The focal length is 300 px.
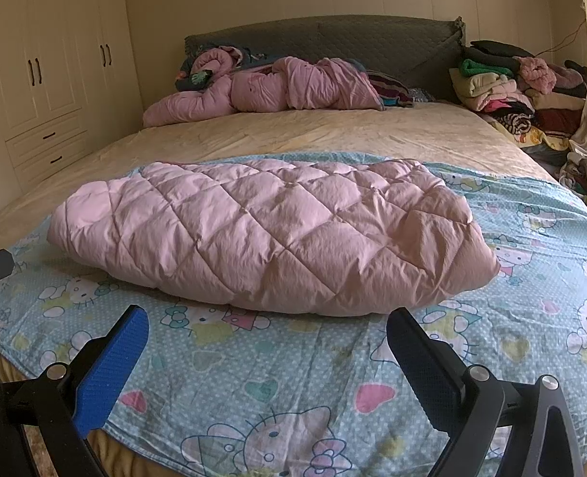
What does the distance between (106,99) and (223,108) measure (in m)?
1.513

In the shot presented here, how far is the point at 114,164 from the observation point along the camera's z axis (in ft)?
3.136

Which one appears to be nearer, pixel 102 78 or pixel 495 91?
pixel 495 91

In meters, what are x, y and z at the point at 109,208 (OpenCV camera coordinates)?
(-0.261, -0.041, 0.358)

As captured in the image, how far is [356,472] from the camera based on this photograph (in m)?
0.168

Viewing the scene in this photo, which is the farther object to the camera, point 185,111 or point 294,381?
point 185,111

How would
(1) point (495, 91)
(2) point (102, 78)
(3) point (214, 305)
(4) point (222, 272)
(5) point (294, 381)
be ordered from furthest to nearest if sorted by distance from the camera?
(2) point (102, 78), (1) point (495, 91), (3) point (214, 305), (4) point (222, 272), (5) point (294, 381)

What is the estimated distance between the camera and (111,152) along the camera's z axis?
1.138 m

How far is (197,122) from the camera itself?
148.7cm

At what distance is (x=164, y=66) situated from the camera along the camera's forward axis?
223.9cm

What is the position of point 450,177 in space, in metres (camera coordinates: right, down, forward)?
(0.347, -0.128, 0.569)

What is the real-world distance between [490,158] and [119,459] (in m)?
1.024

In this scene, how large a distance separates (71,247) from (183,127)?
127.6 cm

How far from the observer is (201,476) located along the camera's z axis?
17.1 centimetres

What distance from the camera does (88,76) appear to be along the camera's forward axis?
178.5 cm

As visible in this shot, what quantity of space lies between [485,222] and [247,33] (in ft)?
7.150

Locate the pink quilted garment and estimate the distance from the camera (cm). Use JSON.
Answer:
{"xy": [270, 235], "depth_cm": 29.6}

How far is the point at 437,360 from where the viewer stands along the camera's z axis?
7.7cm
